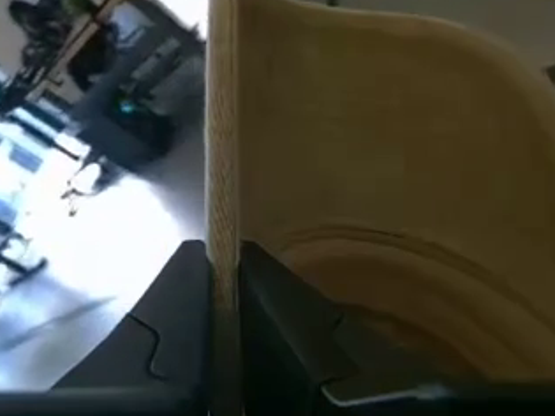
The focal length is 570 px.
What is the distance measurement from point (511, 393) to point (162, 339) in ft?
0.131

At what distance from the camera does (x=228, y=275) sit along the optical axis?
0.094m

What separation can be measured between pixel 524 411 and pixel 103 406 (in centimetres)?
2.5

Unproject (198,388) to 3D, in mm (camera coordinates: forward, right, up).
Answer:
(61, -8, -19)

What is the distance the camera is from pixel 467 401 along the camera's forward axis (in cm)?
3.8

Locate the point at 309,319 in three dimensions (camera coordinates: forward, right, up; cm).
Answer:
(7.5, 0.4, -1.4)

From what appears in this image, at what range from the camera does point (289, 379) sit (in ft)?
0.230

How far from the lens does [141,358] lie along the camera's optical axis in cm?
6.3

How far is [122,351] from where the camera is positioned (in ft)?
0.212

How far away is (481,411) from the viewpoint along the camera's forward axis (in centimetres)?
3.8

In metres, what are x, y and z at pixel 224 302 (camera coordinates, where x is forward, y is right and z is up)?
(0.092, -0.009, -0.015)

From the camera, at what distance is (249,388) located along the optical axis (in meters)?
0.089

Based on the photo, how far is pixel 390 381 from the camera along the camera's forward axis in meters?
0.063

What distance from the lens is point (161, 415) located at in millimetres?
35
